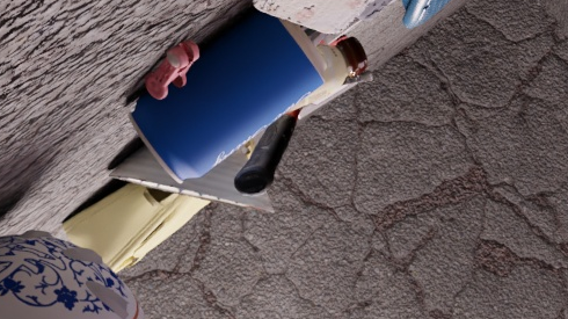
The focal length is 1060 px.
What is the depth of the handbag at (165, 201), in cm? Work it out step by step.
Opposite edges: (61, 230), (249, 153)
Real size across the line of sight ≈ 25.1 cm
Size in the image = sqrt((249 - 61)^2 + (230 - 153)^2) = 203 px
Depth = focal length * real size / size in the image = 1060 * 25.1 / 203 = 131.1 cm
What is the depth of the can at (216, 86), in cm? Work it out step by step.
Opposite edges: (148, 147), (299, 33)
Real size across the line of sight ≈ 14.7 cm
Size in the image = sqrt((299 - 148)^2 + (147 - 33)^2) = 189 px
Depth = focal length * real size / size in the image = 1060 * 14.7 / 189 = 82.4 cm
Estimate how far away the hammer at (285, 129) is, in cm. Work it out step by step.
Opposite edges: (365, 72), (248, 194)
Real size across the line of sight ≈ 18.1 cm
Size in the image = sqrt((365 - 248)^2 + (194 - 72)^2) = 169 px
Depth = focal length * real size / size in the image = 1060 * 18.1 / 169 = 113.5 cm
